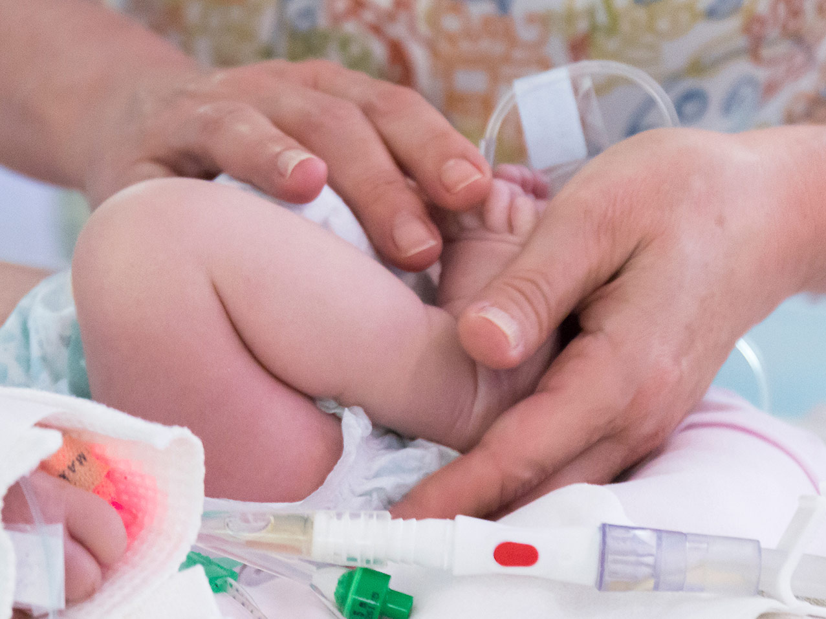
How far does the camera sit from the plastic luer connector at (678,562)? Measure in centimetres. 30.8 cm
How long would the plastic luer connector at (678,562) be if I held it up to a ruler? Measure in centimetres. 3.7 cm
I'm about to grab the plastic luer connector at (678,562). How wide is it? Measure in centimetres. 1.3 cm
